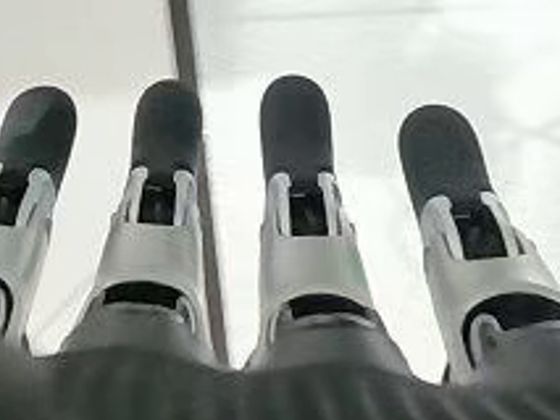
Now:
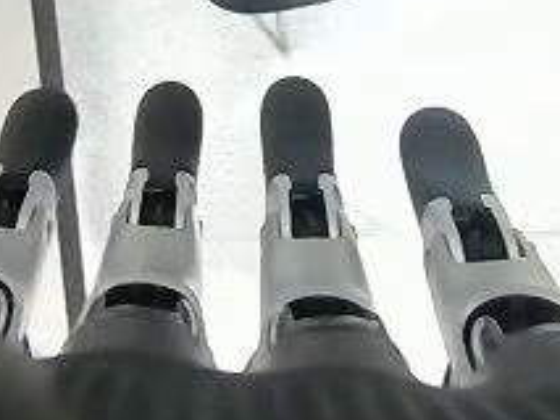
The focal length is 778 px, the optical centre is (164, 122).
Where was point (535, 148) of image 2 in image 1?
out of view
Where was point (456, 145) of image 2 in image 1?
on the gripper
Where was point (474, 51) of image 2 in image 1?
out of view
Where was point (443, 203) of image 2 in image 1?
on the gripper
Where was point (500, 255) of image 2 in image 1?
on the gripper
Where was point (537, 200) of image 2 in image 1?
out of view
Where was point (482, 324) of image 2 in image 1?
on the gripper
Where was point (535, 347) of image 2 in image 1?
on the gripper
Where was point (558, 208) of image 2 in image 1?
out of view
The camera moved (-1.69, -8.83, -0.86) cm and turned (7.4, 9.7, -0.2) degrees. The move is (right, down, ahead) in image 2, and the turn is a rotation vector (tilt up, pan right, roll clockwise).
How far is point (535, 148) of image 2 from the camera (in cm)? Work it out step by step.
In image 1: out of view, so can't triangulate
Estimated depth ≈ 50.6 cm
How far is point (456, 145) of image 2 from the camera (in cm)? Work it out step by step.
In image 1: it moves with the camera, so can't triangulate
Estimated depth ≈ 12.1 cm
